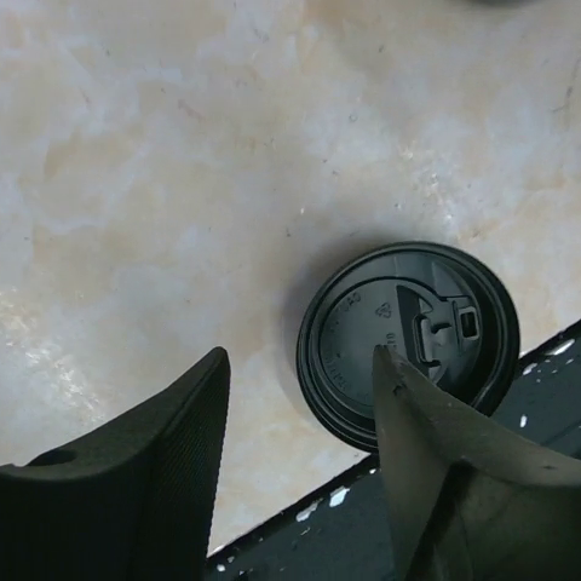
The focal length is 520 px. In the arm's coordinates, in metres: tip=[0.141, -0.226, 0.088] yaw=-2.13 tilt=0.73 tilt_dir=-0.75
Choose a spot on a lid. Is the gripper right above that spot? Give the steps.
Lid: at (414, 299)
Spot straight below the gripper: (270, 309)
Error right in the picture ≈ 0.056 m
Error up in the picture ≈ 0.007 m
Picture right, in the arm's axes = (cos(yaw), sin(yaw)) = (cos(-2.13), sin(-2.13)) = (-0.531, -0.848)
Picture up, in the arm's axes = (-sin(yaw), cos(yaw)) = (0.848, -0.531)
Move = error right · picture right + error up · picture up = 0.056 · (-0.531, -0.848) + 0.007 · (0.848, -0.531) = (-0.024, -0.051) m
Target = tip + move = (0.141, -0.226) + (-0.024, -0.051) = (0.117, -0.277) m
Distance to move = √((-0.024)² + (-0.051)²) = 0.056 m
Lined up (within 0.02 m)? 0.056 ≥ 0.02, so no
